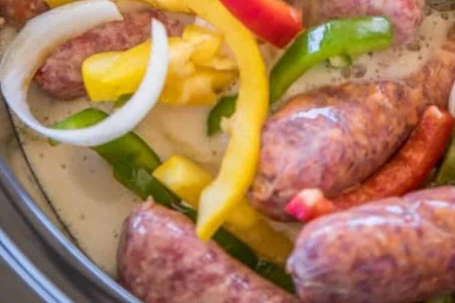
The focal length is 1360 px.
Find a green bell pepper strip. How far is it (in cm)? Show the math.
Pixel: (144, 185)
Edges: (74, 115), (292, 289)
Apparent size = sqrt((292 - 74)^2 + (289 - 115)^2) = 279 px
Physical size: about 9.4 cm
Depth = focal length * physical size / apparent size = 1360 * 9.4 / 279 = 45.8 cm
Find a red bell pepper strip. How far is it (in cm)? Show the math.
Pixel: (388, 173)
Edges: (298, 220), (453, 128)
Apparent size = sqrt((453 - 298)^2 + (220 - 128)^2) = 180 px
Physical size: about 6.0 cm
Depth = focal length * physical size / apparent size = 1360 * 6.0 / 180 = 45.3 cm
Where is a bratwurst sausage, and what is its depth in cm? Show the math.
Pixel: (98, 42)
Edges: (37, 84), (164, 12)
Apparent size = sqrt((164 - 37)^2 + (84 - 12)^2) = 146 px
Physical size: about 5.0 cm
Depth = focal length * physical size / apparent size = 1360 * 5.0 / 146 = 46.6 cm
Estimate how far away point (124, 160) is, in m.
0.46
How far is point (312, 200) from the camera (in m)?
0.42
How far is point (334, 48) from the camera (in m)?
0.46
